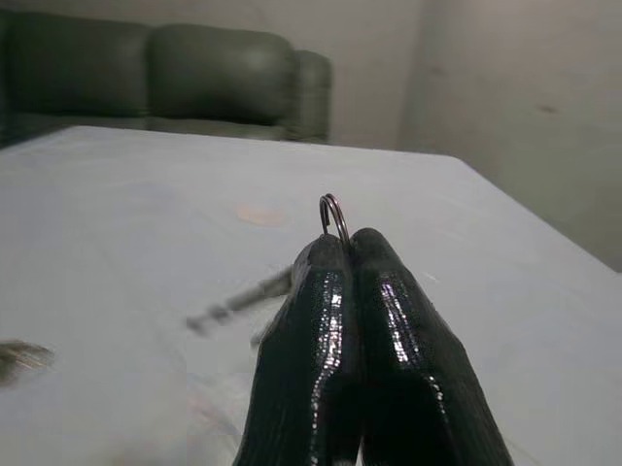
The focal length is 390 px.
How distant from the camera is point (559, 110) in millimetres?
838

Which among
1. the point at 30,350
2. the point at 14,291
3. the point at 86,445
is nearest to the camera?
the point at 86,445

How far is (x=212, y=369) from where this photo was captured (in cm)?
22.4

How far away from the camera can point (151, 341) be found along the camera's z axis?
240mm

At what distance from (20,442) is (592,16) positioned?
1.075 metres

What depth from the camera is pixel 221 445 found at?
183 mm

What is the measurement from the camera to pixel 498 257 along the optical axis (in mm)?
401

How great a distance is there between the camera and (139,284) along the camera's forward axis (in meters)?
0.293

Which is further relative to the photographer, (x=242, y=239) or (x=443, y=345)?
(x=242, y=239)

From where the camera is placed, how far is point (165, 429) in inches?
7.37

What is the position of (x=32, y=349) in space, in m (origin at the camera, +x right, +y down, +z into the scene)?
(-0.158, 0.067, 0.221)

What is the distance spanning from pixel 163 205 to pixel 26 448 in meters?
0.297

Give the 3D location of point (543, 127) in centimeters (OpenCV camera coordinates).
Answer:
(50.8, -22.7, 86.5)

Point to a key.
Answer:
(238,301)

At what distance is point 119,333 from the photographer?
24.4cm

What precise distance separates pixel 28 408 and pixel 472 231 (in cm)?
42.7

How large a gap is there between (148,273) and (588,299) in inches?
14.62

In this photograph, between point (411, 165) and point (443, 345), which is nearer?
point (443, 345)
